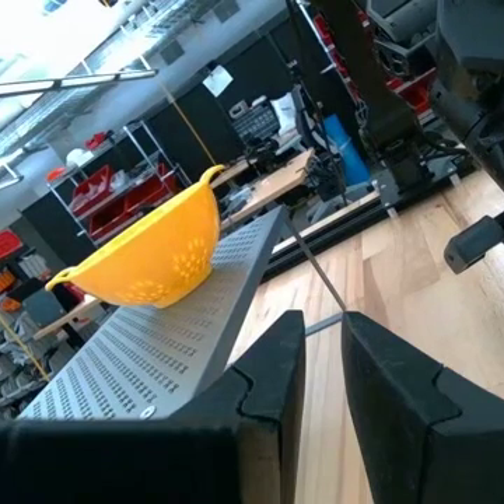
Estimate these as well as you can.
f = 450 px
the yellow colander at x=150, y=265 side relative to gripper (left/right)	left
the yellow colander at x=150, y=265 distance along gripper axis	24 cm
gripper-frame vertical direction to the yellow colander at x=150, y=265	down
